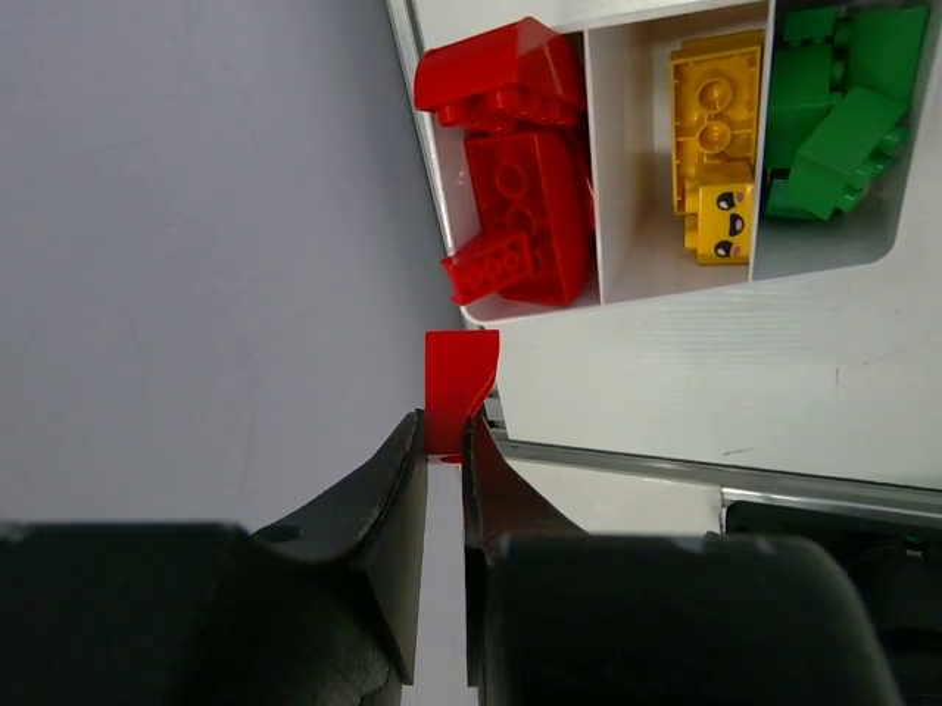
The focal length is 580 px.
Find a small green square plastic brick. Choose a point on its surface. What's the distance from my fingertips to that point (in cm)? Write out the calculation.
Where the fingertips would meet: pixel (446, 425), depth ≈ 14.9 cm
Small green square plastic brick: pixel (851, 147), depth ≈ 19.6 cm
Forward = object depth - fingertip depth = 19.6 - 14.9 = 4.7 cm
Right of the fingertips ≈ 13.7 cm
Down from the fingertips ≈ -9.0 cm
Total distance = √(forward² + right² + down²) = √(4.7² + 13.7² + (-9.0)²) = 17.1 cm
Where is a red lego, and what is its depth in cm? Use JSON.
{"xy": [502, 80], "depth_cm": 14.7}
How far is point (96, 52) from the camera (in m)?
0.21
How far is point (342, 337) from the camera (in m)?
0.33
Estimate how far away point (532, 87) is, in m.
0.16
